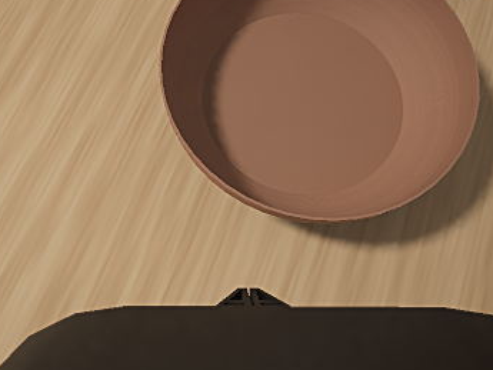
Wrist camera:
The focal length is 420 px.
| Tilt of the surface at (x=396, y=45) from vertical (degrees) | 51 |
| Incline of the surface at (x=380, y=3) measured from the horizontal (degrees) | 53 |
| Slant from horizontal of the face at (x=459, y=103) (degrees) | 76 |
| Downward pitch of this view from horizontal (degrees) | 72 |
